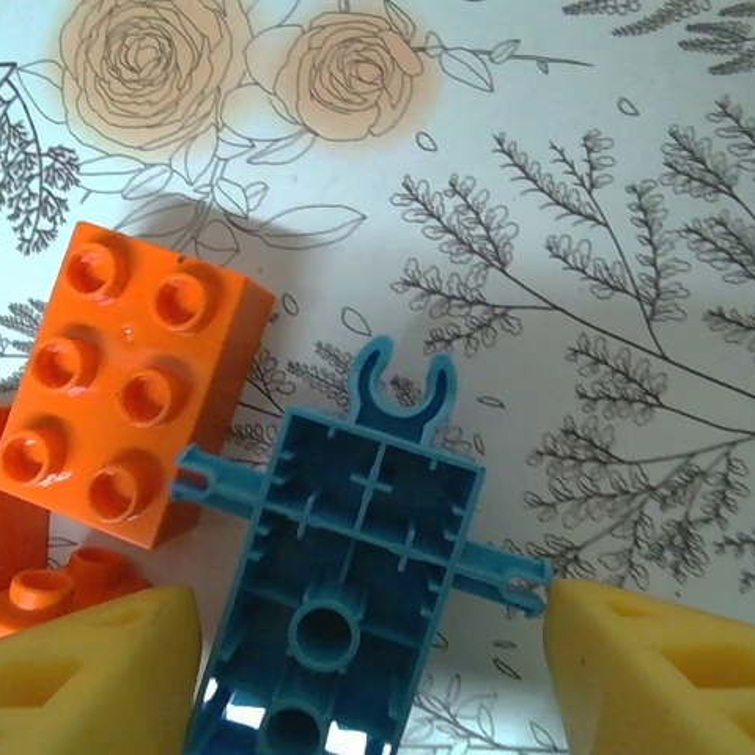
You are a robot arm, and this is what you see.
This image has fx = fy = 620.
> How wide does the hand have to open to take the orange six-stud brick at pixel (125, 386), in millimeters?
about 35 mm
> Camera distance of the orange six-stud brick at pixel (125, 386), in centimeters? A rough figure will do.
about 10 cm
